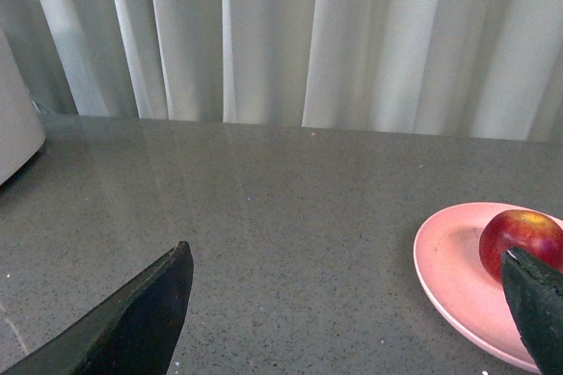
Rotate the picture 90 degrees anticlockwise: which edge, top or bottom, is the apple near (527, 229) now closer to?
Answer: top
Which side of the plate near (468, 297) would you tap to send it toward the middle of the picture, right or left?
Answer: right
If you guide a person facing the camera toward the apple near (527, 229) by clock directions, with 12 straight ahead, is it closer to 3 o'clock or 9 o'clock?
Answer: 9 o'clock
